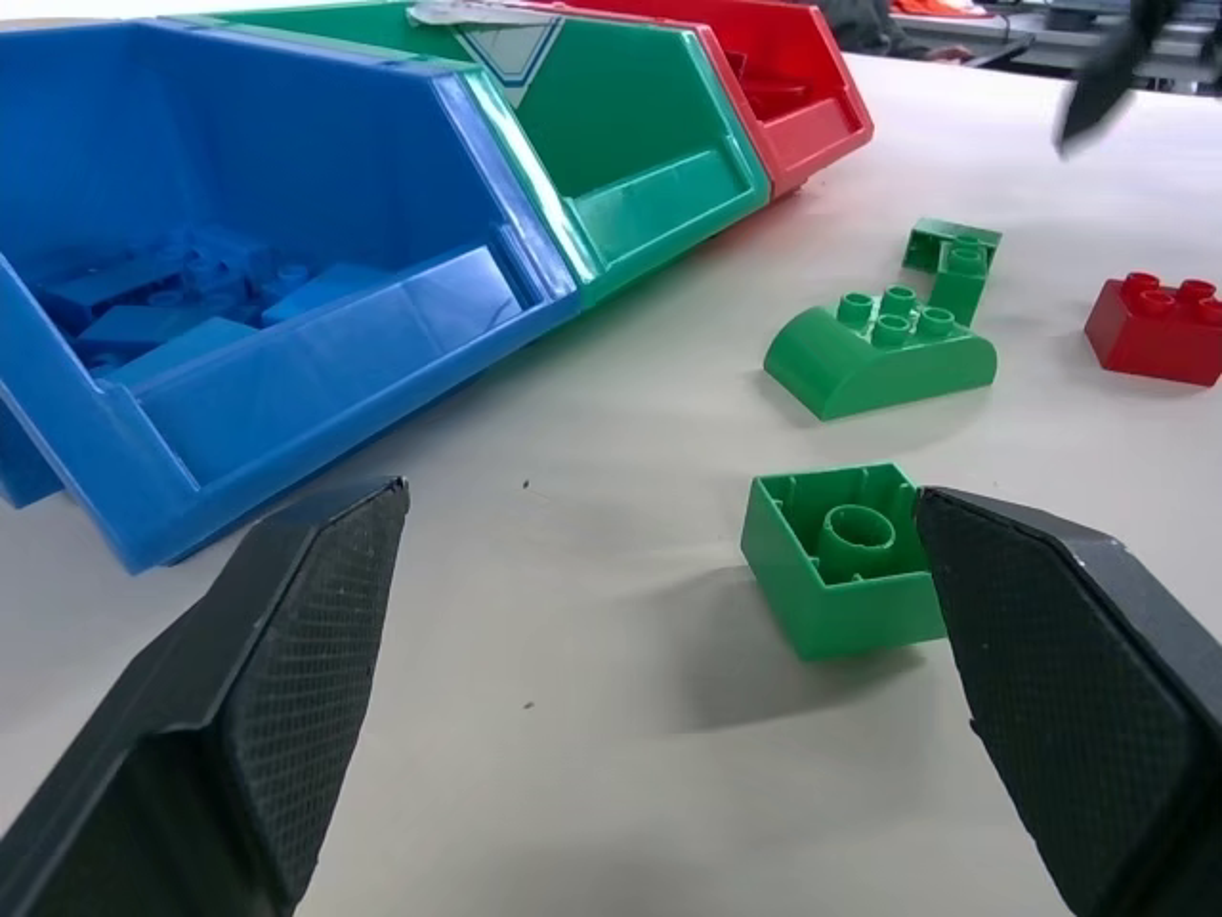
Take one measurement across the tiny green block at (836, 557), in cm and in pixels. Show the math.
Physical size ≈ 3.4 cm
Endpoints: (819, 473), (857, 654)
Apparent size = √((857 - 819)² + (654 - 473)²) = 185 px
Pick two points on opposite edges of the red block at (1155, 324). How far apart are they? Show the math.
Physical size ≈ 2.8 cm
Endpoints: (1150, 375), (1160, 286)
Apparent size = √((1160 - 1150)² + (375 - 286)²) = 90 px
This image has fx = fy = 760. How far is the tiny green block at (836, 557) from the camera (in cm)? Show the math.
Distance from the camera = focal length · physical size / apparent size = 760 · 3.4 / 185 = 14.0 cm
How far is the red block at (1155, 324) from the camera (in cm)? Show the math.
Distance from the camera = focal length · physical size / apparent size = 760 · 2.8 / 90 = 23.6 cm
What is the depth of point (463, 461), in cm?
18.3
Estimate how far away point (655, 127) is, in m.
0.277
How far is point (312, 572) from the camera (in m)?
0.071
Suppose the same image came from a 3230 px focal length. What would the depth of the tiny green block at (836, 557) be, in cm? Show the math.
Distance from the camera = focal length · physical size / apparent size = 3230 · 3.4 / 185 = 59.4 cm
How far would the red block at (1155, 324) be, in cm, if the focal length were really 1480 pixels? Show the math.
Distance from the camera = focal length · physical size / apparent size = 1480 · 2.8 / 90 = 46.0 cm
